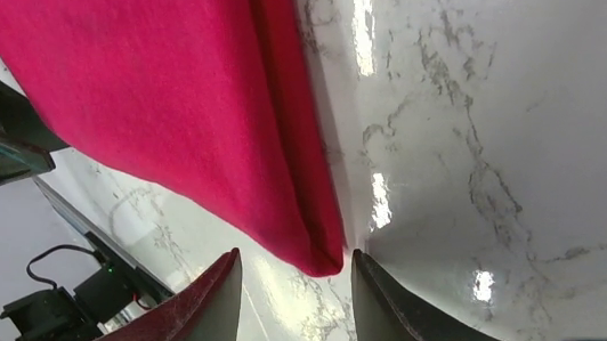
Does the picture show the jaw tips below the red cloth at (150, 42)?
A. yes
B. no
A.
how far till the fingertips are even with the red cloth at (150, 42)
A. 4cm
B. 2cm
A.
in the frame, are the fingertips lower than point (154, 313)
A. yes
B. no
B.
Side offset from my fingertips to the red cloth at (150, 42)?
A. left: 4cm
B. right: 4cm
A.
